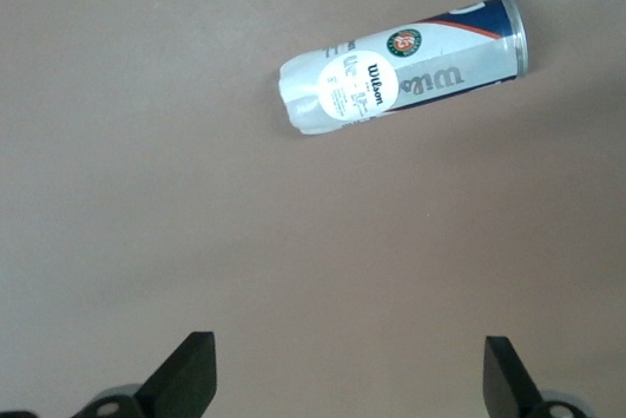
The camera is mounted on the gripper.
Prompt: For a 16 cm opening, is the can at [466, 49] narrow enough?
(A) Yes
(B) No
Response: A

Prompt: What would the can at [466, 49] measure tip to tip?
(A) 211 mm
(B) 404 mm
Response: A

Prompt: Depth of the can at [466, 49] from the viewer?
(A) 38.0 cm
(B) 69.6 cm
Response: A

